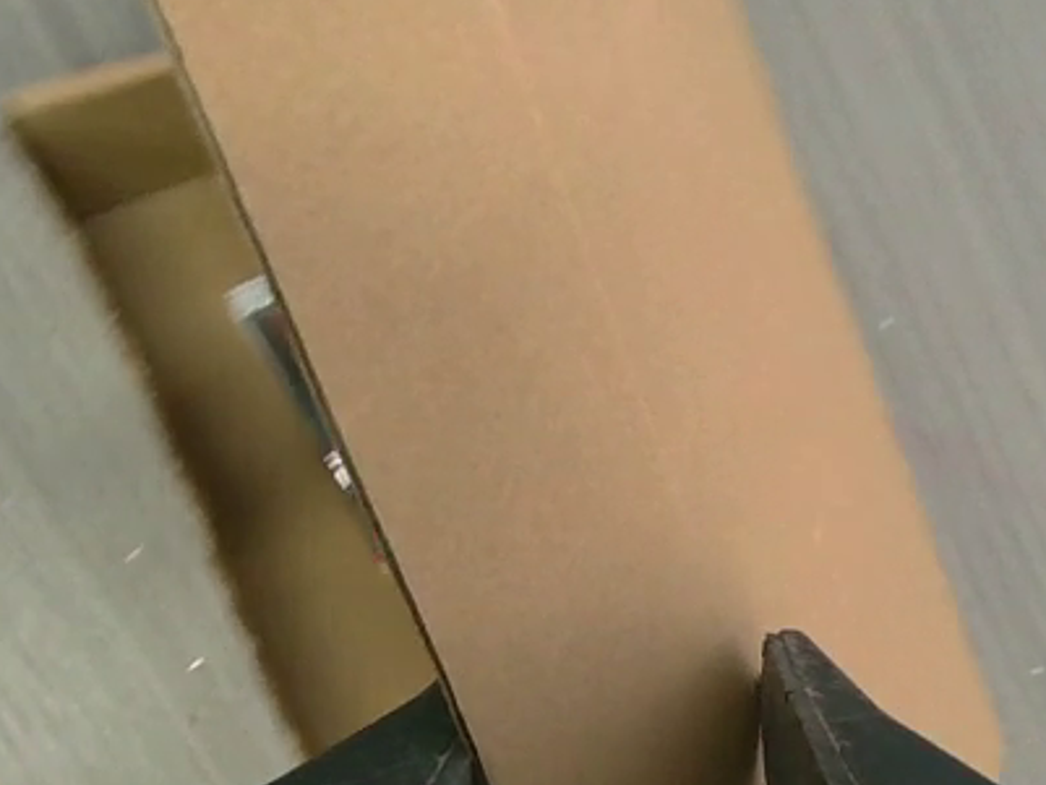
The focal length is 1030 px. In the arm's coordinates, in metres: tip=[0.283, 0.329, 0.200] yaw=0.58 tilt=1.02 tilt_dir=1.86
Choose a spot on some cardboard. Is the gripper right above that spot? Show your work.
Cardboard: pixel (489, 110)
Going straight down, the gripper lands at: (650, 643)
Gap right in the image ≈ -0.029 m
Gap up in the image ≈ 0.069 m
Image right, in the arm's axes = (cos(yaw), sin(yaw)) = (cos(0.58), sin(0.58)) = (0.836, 0.548)
Image up, in the arm's axes = (-sin(yaw), cos(yaw)) = (-0.548, 0.836)
Move = gap right × image right + gap up × image up = -0.029 × (0.836, 0.548) + 0.069 × (-0.548, 0.836) = (-0.062, 0.042) m
Goal = tip + move = (0.283, 0.329) + (-0.062, 0.042) = (0.221, 0.371) m
Length of the move = √((-0.062)² + 0.042²) = 0.075 m
Lined up (within 0.02 m)? 0.075 ≥ 0.02, so no
